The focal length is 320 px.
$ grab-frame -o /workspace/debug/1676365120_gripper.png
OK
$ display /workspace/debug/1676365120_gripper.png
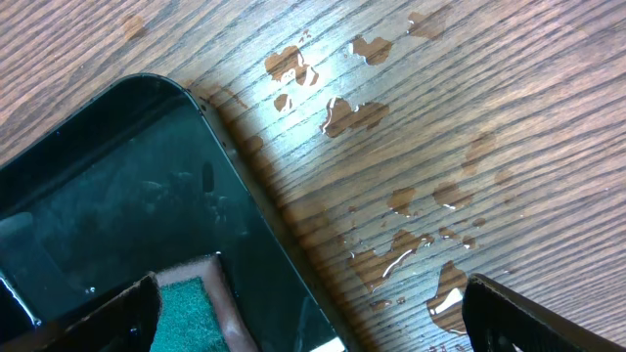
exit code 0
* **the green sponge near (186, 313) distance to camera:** 15.6cm
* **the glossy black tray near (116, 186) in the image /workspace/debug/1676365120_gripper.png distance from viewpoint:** 17.8cm
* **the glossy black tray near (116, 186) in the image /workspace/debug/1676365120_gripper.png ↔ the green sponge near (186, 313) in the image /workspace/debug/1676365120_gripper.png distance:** 8.2cm
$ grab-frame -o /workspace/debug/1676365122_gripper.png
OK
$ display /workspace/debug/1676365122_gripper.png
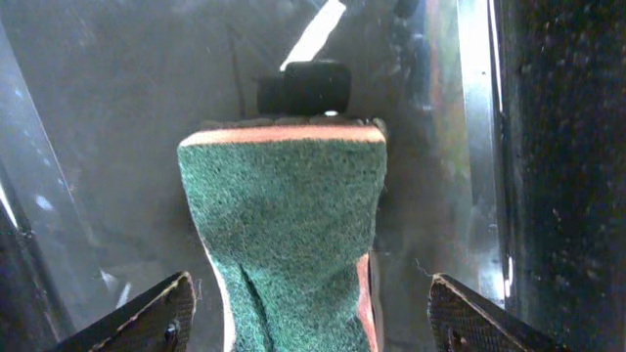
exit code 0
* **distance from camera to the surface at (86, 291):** 11.8cm
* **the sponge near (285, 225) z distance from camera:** 8.5cm
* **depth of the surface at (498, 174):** 11.1cm
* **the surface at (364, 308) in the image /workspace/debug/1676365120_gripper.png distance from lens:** 17.9cm
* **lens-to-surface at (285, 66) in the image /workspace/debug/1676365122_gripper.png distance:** 10.2cm
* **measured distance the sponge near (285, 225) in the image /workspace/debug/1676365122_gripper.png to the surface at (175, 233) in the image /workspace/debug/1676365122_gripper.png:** 5.2cm
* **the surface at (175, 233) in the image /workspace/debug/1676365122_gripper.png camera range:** 11.4cm
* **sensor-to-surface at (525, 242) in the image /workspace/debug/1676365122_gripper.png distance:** 10.8cm
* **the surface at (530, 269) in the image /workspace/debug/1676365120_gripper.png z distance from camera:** 16.6cm
